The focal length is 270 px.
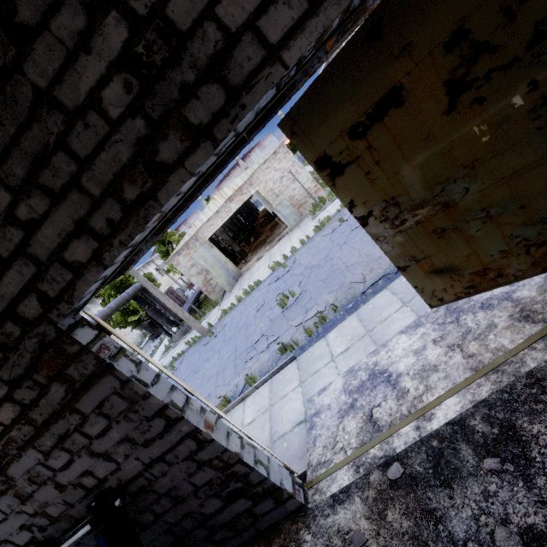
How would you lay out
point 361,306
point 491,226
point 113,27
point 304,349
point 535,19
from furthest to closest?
point 304,349 → point 361,306 → point 491,226 → point 535,19 → point 113,27

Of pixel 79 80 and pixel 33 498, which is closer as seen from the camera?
pixel 79 80

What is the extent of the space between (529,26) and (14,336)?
5736mm

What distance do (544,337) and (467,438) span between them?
1473mm

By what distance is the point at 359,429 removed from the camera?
13.5ft

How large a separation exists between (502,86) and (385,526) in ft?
15.6

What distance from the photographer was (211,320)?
18.7 m

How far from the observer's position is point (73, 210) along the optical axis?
94.9 inches

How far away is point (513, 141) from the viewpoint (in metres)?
2.97

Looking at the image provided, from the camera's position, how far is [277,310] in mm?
10977

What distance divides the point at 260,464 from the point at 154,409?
158 centimetres

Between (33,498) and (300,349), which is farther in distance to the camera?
(300,349)

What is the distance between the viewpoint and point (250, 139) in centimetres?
400

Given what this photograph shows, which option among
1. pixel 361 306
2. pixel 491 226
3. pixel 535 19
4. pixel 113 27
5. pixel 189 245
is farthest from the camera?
pixel 189 245

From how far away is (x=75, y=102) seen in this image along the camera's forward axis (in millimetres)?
2146

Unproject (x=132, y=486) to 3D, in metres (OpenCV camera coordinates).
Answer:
(-1.82, 2.75, 3.53)

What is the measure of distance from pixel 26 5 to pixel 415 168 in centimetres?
391

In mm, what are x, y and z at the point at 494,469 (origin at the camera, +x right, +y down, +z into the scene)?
(2111, 1874, 2613)

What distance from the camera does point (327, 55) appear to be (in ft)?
12.0

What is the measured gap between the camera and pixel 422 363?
4.24 meters

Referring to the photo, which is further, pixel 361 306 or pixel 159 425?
pixel 361 306

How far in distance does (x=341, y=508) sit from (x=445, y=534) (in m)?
1.24

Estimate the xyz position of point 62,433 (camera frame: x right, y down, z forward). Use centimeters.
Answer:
(-249, 189, 323)
